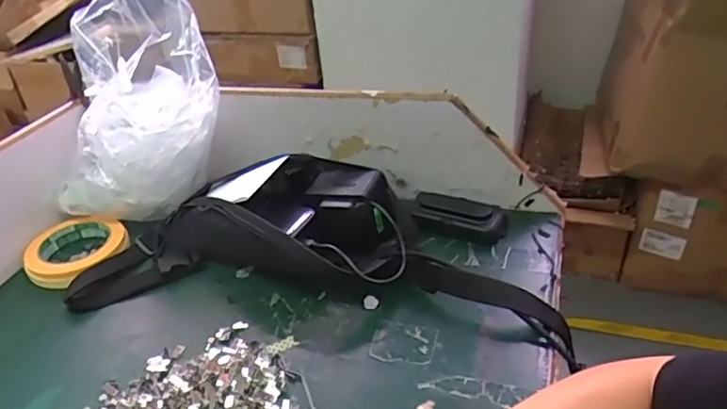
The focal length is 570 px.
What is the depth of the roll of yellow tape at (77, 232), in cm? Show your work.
Edge pixels: (29, 279), (118, 220)
Actual size ~ 12.3 cm
Size in the image = sqrt((118 - 29)**2 + (279 - 220)**2) = 107 px
Distance from the camera = focal length * actual size / size in the image = 570 * 12.3 / 107 = 65.5 cm
